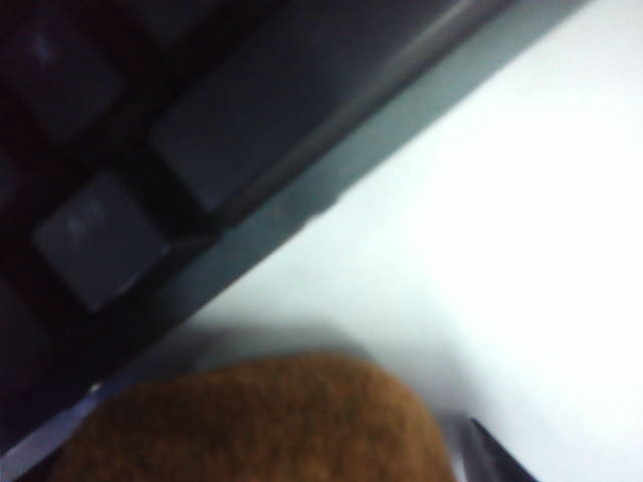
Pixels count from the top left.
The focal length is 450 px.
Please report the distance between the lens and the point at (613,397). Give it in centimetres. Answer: About 9.7 centimeters
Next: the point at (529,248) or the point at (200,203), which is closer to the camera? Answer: The point at (200,203)
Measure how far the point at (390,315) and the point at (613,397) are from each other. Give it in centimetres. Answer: About 5.0 centimeters
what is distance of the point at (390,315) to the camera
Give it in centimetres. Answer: About 9.6 centimeters
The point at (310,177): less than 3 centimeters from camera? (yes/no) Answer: No
